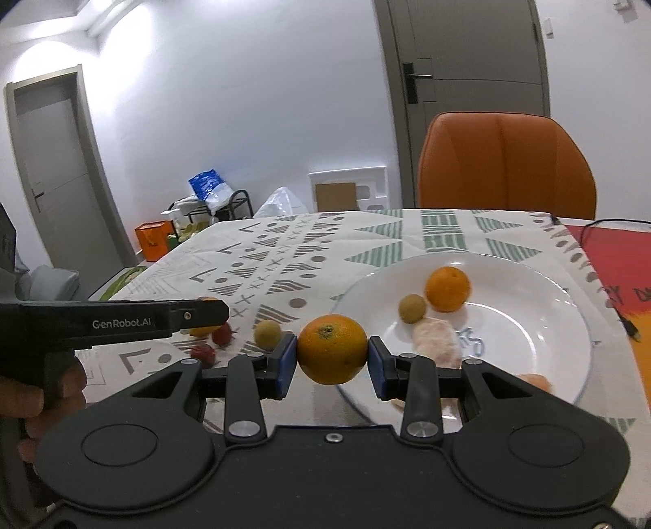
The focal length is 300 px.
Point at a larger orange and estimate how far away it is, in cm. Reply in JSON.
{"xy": [331, 349], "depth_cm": 12.6}
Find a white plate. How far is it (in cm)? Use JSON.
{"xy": [540, 309], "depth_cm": 21.5}
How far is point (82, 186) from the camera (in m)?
1.910
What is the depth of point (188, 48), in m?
1.475
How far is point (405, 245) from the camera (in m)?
0.388
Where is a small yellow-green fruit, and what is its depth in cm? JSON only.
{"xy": [411, 308], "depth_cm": 25.0}
